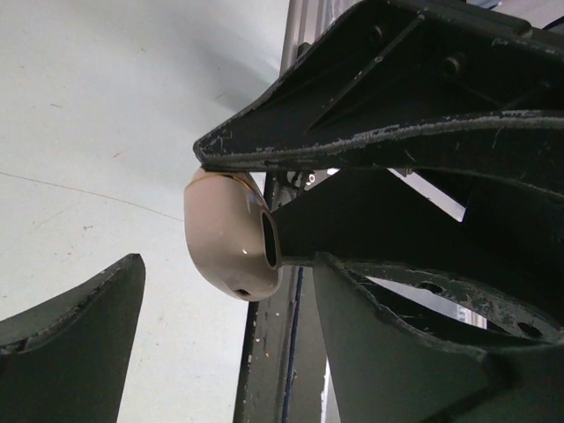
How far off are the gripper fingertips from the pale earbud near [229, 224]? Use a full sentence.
The straight-line distance between the gripper tips and the pale earbud near [229, 224] is 0.037 m.
